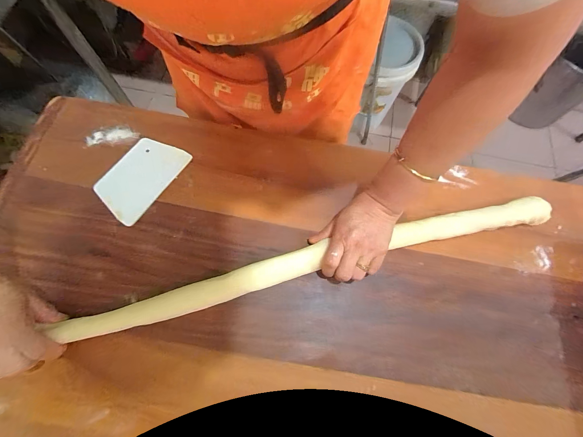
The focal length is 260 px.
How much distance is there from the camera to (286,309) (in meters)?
0.380

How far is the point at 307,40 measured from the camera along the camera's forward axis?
1.041 feet

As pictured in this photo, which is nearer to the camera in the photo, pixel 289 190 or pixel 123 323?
pixel 123 323

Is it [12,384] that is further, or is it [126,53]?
[126,53]

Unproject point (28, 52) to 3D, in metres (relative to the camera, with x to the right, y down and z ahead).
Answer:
(-1.047, -0.661, 1.034)

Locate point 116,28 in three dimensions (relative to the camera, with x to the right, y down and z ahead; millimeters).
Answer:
(-780, -845, 1157)

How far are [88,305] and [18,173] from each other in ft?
0.871

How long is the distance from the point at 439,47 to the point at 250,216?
4.505 ft

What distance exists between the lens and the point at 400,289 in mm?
395

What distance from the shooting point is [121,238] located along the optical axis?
401 mm

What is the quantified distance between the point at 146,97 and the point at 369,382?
1.496m

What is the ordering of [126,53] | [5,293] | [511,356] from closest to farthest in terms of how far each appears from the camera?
1. [5,293]
2. [511,356]
3. [126,53]

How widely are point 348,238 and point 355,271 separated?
0.150ft

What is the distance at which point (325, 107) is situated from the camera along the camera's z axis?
463 millimetres

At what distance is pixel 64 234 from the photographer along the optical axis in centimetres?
40.3

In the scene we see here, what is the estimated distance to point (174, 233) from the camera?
0.406 m

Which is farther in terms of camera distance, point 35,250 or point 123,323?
point 35,250

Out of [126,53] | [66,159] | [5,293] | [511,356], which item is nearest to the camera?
[5,293]

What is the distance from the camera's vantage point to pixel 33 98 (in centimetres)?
102.3

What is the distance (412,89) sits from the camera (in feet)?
4.452

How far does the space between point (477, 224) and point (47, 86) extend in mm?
1535

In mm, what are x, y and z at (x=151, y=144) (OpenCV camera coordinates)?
(-245, -130, 457)

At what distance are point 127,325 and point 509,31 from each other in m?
0.498
